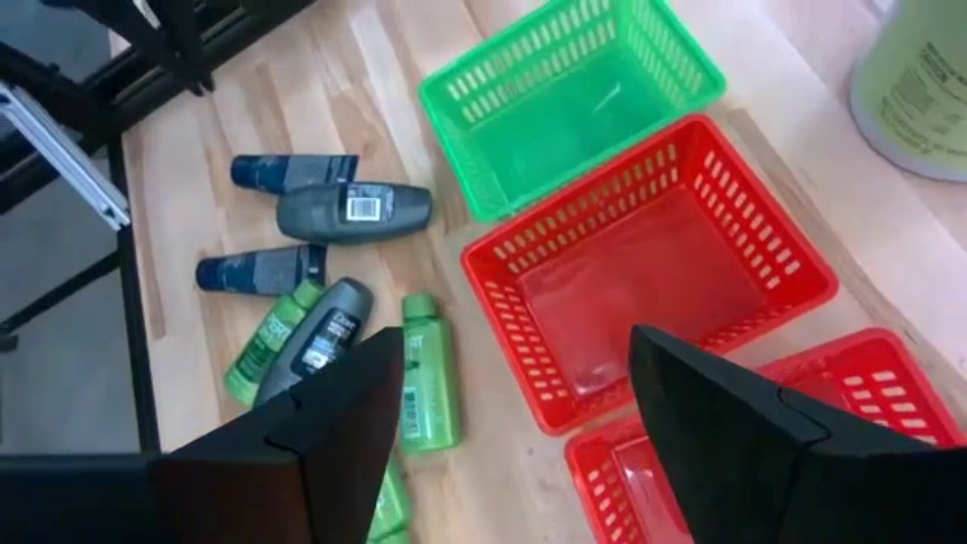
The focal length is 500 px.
**Question:** Relative distance to fingertips: is the green slotted plastic basket seen at column 596, row 70 or the red basket seen at column 662, row 247 closer?
**Answer:** The red basket.

**Question:** Is the green bottle seen at column 293, row 304 positioned to the left or right of the gripper in this frame?
**Answer:** Left.

**Question:** depth from camera for the green bottle seen at column 293, row 304
In cm, please.
**Answer:** About 35 cm.

